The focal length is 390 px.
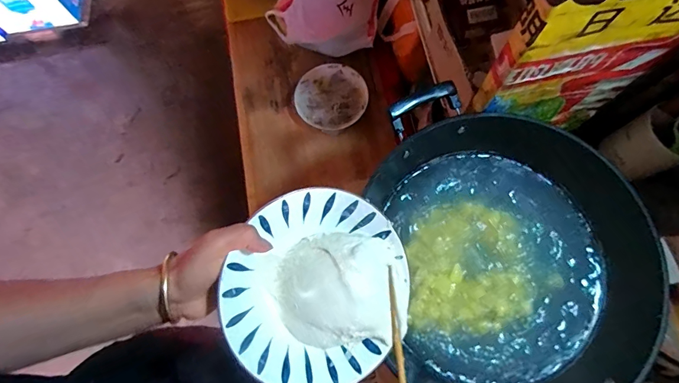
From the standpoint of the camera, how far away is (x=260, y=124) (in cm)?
103.6

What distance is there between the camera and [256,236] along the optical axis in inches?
14.33

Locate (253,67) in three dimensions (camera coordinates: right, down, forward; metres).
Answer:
(-0.234, -0.340, 1.062)

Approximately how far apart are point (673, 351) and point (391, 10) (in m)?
0.884

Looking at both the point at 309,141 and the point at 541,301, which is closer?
the point at 541,301

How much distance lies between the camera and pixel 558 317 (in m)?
0.524

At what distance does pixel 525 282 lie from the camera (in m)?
0.538

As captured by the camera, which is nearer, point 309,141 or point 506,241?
point 506,241

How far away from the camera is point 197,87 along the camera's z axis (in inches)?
68.14

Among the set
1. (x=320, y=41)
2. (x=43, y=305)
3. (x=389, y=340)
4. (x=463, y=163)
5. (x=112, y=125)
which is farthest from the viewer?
(x=112, y=125)

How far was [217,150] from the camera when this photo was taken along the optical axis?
1575 millimetres

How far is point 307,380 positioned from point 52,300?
23.0cm

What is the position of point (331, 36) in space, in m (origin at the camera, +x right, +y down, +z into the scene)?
(-0.020, -0.384, 0.956)

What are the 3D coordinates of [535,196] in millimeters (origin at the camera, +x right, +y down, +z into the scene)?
(290, 6, 566)

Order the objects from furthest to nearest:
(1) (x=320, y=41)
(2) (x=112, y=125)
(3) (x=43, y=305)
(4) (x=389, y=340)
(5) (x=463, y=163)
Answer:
(2) (x=112, y=125)
(1) (x=320, y=41)
(5) (x=463, y=163)
(4) (x=389, y=340)
(3) (x=43, y=305)

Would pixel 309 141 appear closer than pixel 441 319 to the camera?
No

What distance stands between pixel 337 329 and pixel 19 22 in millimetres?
2151

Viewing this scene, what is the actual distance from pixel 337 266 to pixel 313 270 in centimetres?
2.6

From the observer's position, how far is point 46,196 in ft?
5.337

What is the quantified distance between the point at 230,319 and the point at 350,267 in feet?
0.399

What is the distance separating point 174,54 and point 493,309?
5.949 feet

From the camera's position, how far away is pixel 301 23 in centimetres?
93.0

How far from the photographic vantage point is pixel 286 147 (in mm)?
1019
